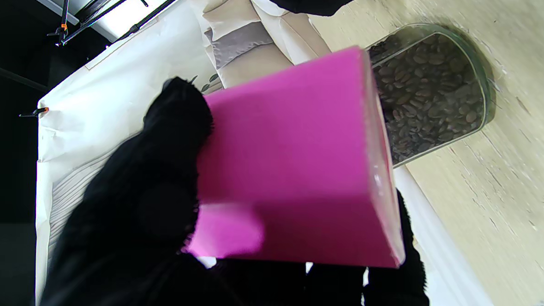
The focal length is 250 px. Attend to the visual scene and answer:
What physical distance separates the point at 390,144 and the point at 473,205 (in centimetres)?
21.4

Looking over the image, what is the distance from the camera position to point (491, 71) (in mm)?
185

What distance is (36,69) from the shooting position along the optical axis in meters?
2.378

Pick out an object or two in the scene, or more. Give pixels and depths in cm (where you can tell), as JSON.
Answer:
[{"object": "glass jar", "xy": [430, 93]}, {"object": "pink coffee jar", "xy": [296, 166], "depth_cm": 7.9}]

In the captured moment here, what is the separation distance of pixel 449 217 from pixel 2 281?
233.7 cm

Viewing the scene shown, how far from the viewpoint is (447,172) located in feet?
1.161

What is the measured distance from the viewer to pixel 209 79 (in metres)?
0.789

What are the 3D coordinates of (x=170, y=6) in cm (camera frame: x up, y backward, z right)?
(58.6, -100.0, -41.0)

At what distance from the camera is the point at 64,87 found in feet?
3.719

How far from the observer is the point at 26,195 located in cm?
182.0

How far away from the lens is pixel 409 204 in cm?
52.0

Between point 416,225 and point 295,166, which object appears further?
point 416,225

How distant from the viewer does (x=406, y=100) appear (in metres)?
0.196

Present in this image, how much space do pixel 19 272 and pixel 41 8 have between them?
8.837 feet

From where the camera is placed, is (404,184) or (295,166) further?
(404,184)

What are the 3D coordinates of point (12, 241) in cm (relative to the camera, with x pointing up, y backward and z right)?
(-58.8, -162.2, -172.9)

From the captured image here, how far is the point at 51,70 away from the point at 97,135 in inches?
95.71
